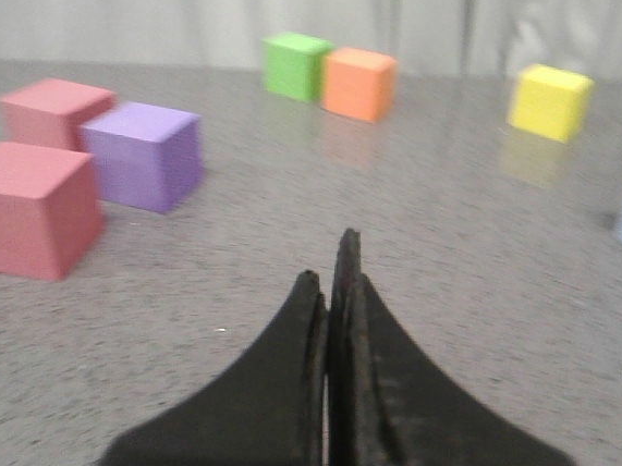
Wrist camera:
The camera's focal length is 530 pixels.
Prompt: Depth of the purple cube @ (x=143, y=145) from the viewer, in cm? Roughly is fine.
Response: 38 centimeters

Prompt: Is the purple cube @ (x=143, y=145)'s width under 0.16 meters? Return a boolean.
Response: true

